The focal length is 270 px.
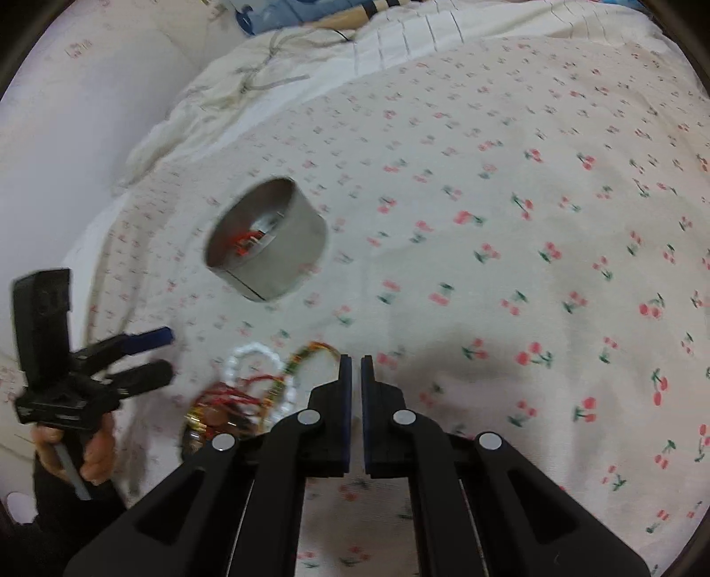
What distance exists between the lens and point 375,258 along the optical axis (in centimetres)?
17.1

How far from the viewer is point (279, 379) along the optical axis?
0.175 metres

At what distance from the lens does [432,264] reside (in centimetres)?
14.8

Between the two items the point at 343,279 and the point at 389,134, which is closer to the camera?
the point at 343,279

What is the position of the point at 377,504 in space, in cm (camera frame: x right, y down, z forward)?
(1.0, 9.8, 10.2)

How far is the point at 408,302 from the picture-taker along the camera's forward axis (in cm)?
14.9

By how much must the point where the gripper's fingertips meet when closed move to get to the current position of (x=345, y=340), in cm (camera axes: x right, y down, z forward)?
(-0.7, -1.2, 3.1)

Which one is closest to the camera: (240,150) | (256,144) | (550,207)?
(550,207)

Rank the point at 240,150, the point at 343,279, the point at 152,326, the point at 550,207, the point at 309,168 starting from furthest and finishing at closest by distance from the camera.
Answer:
the point at 240,150 > the point at 152,326 > the point at 309,168 > the point at 343,279 > the point at 550,207

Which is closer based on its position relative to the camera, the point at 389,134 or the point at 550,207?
the point at 550,207

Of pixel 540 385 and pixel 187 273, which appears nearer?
pixel 540 385

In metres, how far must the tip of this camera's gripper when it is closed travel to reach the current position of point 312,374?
0.045

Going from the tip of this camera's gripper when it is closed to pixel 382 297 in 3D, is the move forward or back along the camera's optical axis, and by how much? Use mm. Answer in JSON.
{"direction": "forward", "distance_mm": 28}

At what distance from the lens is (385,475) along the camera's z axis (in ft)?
0.212

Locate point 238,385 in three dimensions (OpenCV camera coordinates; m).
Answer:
(-0.091, 0.068, 0.189)

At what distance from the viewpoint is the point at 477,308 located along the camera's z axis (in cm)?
13.0

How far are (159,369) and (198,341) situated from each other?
3.78 inches

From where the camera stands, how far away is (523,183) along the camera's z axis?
0.136 m

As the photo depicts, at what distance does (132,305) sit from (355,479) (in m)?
0.474

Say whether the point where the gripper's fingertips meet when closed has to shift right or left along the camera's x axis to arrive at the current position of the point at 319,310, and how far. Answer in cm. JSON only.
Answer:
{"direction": "left", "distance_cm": 2.5}

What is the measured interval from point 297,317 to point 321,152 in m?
0.203

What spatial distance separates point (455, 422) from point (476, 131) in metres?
0.213

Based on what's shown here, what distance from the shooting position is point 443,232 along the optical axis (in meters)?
0.152

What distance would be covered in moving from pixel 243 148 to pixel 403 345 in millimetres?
468

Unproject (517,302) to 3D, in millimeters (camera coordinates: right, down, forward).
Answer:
(81, 2, 121)

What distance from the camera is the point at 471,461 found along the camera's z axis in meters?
0.063

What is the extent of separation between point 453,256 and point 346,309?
0.233 feet
